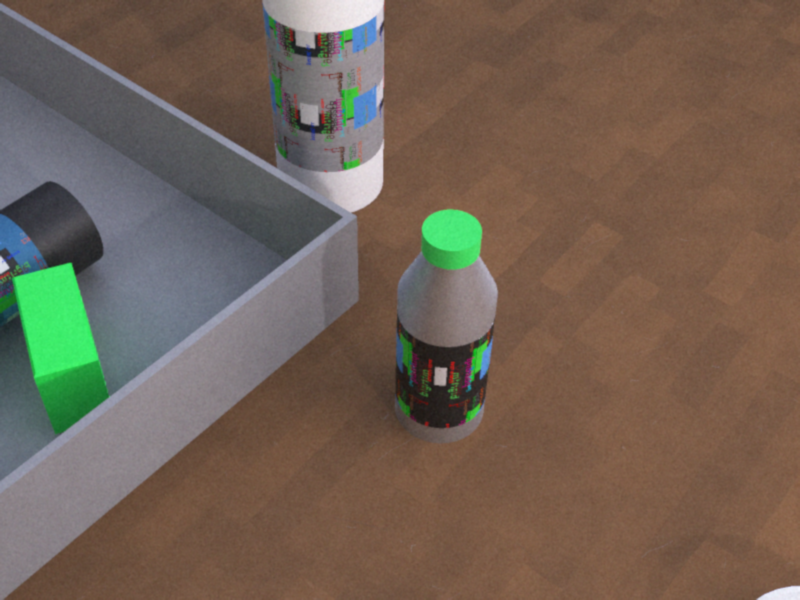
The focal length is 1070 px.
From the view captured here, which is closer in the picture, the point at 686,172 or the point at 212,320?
the point at 212,320

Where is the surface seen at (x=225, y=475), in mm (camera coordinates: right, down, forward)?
(-99, 100, 609)

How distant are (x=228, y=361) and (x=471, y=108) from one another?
13.09 inches

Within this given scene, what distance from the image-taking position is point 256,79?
2.833 ft

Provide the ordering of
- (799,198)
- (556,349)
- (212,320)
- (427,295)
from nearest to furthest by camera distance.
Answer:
1. (427,295)
2. (212,320)
3. (556,349)
4. (799,198)

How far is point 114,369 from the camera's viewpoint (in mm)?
656

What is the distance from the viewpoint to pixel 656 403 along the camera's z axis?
2.128ft

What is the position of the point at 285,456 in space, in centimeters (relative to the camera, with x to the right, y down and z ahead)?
(-6.6, 9.0, 61.8)

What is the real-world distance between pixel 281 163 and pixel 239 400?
185 mm

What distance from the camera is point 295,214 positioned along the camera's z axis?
2.234 feet

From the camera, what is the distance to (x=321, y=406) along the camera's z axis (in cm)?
64.3

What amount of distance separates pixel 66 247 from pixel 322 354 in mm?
173

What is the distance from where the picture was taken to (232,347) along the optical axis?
2.000 ft

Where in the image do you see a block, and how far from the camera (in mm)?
[60,345], 596 mm

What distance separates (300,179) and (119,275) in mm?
138

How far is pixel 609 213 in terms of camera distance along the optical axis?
763 millimetres

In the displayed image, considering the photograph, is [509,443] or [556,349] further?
[556,349]

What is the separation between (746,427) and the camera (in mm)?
638
